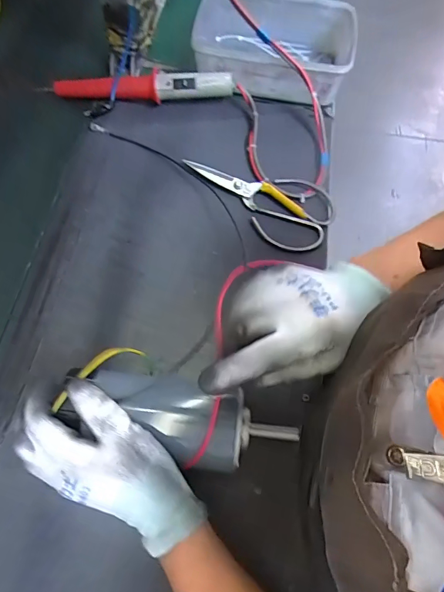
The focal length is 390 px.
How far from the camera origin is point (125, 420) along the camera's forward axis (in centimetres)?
29.0

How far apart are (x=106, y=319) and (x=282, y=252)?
0.220 metres

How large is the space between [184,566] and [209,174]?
42.2cm

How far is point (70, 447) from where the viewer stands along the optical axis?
0.913ft

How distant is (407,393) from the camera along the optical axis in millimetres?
223

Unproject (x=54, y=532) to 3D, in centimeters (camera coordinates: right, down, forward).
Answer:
(-14.9, 21.1, 34.7)

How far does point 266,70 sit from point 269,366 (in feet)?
1.552

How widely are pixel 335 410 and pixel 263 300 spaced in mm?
87

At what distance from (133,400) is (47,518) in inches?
5.56

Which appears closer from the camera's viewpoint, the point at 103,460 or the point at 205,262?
the point at 103,460

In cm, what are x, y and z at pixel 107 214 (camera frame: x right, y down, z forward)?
(-14.4, -10.3, 49.0)

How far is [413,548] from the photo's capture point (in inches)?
6.72

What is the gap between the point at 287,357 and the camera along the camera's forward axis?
261mm

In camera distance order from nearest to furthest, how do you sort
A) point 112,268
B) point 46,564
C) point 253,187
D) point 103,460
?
point 103,460
point 46,564
point 112,268
point 253,187

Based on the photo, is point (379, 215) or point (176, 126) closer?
point (176, 126)

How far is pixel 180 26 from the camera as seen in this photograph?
25.91 inches

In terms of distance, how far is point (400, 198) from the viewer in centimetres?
149.6

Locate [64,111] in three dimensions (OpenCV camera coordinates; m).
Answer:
(-0.221, -0.258, 0.547)

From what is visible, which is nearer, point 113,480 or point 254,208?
point 113,480

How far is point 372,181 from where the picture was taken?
148.0 cm

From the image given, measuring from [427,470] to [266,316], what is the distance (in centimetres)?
13.2

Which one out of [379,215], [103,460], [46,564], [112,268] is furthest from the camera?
[379,215]

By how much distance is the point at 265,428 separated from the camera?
13.75 inches
